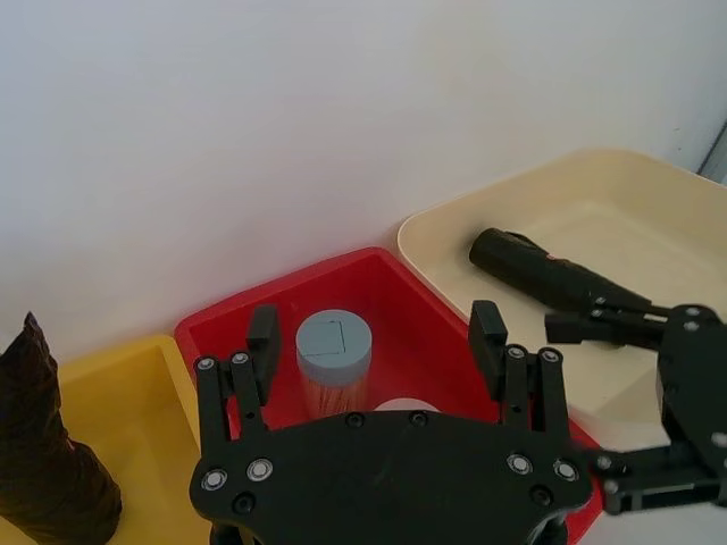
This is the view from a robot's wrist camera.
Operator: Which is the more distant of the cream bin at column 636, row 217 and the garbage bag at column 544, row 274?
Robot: the cream bin
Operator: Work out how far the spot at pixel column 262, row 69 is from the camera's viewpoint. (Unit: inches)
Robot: 10.6in
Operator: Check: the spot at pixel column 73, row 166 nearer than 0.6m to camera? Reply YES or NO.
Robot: YES
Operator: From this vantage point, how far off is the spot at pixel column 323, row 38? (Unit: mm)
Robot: 277mm
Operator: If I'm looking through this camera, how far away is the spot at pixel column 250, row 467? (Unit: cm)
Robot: 10.1cm
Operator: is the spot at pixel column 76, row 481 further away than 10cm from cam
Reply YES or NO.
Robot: YES
